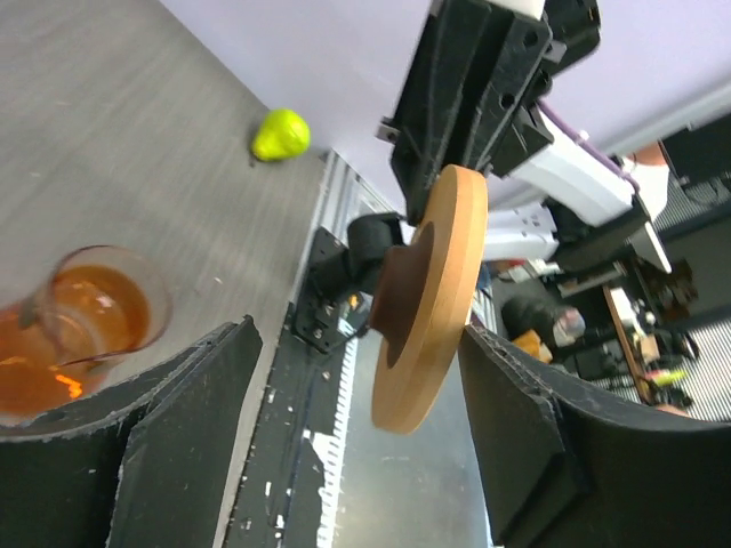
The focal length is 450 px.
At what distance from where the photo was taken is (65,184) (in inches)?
16.25

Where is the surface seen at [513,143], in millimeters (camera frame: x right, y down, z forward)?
(120, -109, 365)

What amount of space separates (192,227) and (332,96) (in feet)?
1.236

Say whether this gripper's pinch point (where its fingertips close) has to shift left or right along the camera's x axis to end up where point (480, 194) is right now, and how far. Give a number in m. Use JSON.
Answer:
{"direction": "right", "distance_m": 0.043}

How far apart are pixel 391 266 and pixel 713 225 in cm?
519.3

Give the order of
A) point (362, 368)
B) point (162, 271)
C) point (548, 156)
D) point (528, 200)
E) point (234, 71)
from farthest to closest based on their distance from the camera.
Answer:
point (528, 200) → point (234, 71) → point (362, 368) → point (162, 271) → point (548, 156)

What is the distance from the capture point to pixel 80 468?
58 millimetres

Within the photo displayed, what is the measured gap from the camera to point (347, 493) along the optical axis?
0.519 metres

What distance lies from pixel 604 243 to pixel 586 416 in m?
0.518

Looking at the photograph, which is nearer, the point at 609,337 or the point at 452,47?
the point at 452,47

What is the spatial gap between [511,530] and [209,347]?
0.085 m

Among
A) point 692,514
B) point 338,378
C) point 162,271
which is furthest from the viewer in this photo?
point 338,378

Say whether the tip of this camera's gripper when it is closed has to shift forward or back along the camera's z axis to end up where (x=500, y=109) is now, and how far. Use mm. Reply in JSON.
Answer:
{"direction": "forward", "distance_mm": 90}

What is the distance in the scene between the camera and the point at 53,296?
25.0 centimetres

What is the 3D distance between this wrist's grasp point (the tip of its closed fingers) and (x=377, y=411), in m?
0.053

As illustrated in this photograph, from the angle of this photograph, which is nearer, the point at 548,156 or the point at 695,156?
the point at 548,156

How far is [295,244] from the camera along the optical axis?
63.8 cm

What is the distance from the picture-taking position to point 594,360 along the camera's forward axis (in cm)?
373.7

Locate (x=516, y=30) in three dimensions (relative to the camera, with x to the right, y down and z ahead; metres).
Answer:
(0.078, -0.128, 0.230)

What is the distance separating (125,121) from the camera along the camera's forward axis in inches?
19.47

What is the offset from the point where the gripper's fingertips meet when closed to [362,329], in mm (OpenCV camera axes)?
(-3, 61, 521)

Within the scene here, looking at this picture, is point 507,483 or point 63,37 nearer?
point 507,483

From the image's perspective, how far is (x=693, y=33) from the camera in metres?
0.630

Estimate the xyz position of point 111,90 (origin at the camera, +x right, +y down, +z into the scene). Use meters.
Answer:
(-0.285, -0.208, 0.496)

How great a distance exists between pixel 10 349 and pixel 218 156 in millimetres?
363

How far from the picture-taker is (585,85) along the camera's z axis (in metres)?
0.698

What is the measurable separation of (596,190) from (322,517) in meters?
0.454
